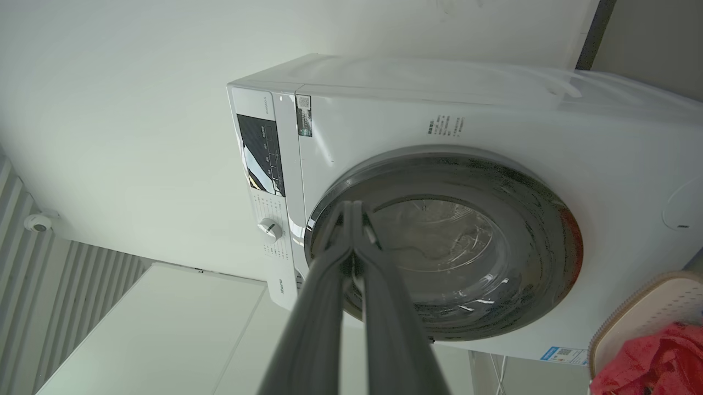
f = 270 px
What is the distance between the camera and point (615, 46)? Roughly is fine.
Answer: 70 centimetres.
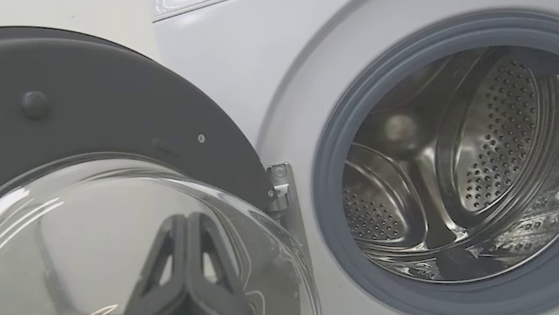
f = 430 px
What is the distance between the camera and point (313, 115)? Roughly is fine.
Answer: 49 centimetres.
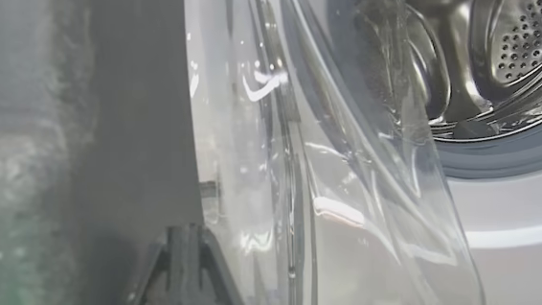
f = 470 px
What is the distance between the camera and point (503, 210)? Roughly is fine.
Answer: 57 centimetres.
